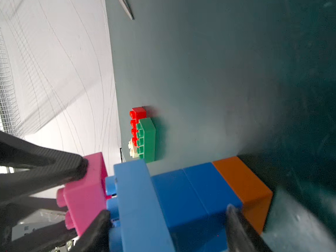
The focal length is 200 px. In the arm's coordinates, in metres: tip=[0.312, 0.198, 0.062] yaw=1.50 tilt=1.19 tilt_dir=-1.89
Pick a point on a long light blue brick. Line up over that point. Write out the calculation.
Long light blue brick: at (137, 210)
Going straight down, the gripper lands at: (252, 195)
Gap right in the picture ≈ 0.005 m (measured parallel to the ground, though from here the point appears left of the landing spot)
Gap up in the picture ≈ 0.014 m (measured parallel to the ground, though from here the point appears below the landing spot)
Picture right, in the arm's axes = (cos(yaw), sin(yaw)) = (cos(1.50), sin(1.50)) = (0.071, 0.997)
Picture up, in the arm's axes = (-sin(yaw), cos(yaw)) = (-0.997, 0.071)
Move = gap right × picture right + gap up × picture up = 0.005 × (0.071, 0.997) + 0.014 × (-0.997, 0.071) = (-0.014, 0.006) m
New position = tip + move = (0.312, 0.198) + (-0.014, 0.006) = (0.298, 0.204) m
Distance to move = √((-0.014)² + 0.006²) = 0.015 m
Lined up before the move (within 0.02 m)? 0.015 < 0.02, so yes
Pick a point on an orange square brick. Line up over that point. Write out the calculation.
Orange square brick: at (244, 180)
Going straight down, the gripper lands at: (252, 195)
Gap right in the picture ≈ 0.003 m
Gap up in the picture ≈ 0.013 m
Picture right, in the arm's axes = (cos(yaw), sin(yaw)) = (cos(1.50), sin(1.50)) = (0.071, 0.997)
Picture up, in the arm's axes = (-sin(yaw), cos(yaw)) = (-0.997, 0.071)
Move = gap right × picture right + gap up × picture up = 0.003 × (0.071, 0.997) + 0.013 × (-0.997, 0.071) = (-0.013, 0.004) m
New position = tip + move = (0.312, 0.198) + (-0.013, 0.004) = (0.299, 0.202) m
Distance to move = √((-0.013)² + 0.004²) = 0.014 m
Lined up before the move (within 0.02 m)? 0.014 < 0.02, so yes
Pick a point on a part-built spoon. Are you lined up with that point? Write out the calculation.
Part-built spoon: at (182, 207)
Going straight down, the gripper lands at: (252, 195)
Gap right in the picture ≈ 0.005 m (measured parallel to the ground, though from here the point appears left of the landing spot)
Gap up in the picture ≈ 0.009 m (measured parallel to the ground, though from here the point appears below the landing spot)
Picture right, in the arm's axes = (cos(yaw), sin(yaw)) = (cos(1.50), sin(1.50)) = (0.071, 0.997)
Picture up, in the arm's axes = (-sin(yaw), cos(yaw)) = (-0.997, 0.071)
Move = gap right × picture right + gap up × picture up = 0.005 × (0.071, 0.997) + 0.009 × (-0.997, 0.071) = (-0.009, 0.006) m
New position = tip + move = (0.312, 0.198) + (-0.009, 0.006) = (0.303, 0.204) m
Distance to move = √((-0.009)² + 0.006²) = 0.011 m
Lined up (within 0.02 m)? 0.011 < 0.02, so yes
